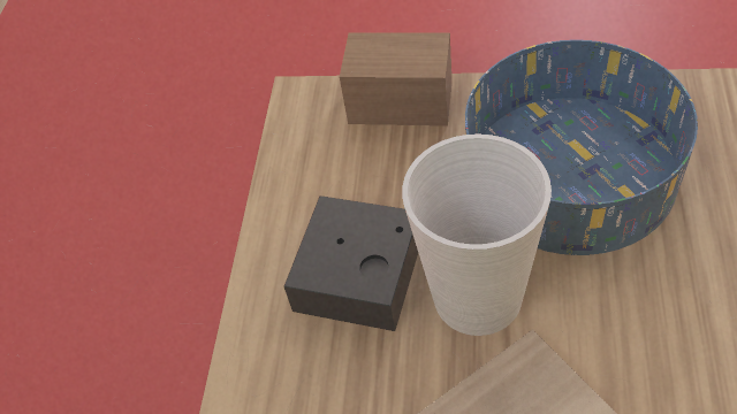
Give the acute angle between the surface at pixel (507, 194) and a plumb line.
6°
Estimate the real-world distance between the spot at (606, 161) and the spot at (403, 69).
0.155 meters
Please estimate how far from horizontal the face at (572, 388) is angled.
0°
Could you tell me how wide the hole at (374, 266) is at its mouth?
0.018 meters
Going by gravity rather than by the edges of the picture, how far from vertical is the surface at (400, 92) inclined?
0°
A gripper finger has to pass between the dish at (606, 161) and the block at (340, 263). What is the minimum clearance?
0.045 meters
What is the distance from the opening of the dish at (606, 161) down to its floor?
0.054 meters
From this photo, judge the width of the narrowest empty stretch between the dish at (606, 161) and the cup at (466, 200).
0.015 meters
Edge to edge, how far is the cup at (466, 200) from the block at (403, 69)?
0.117 meters
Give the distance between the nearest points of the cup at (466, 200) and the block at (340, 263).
0.014 meters
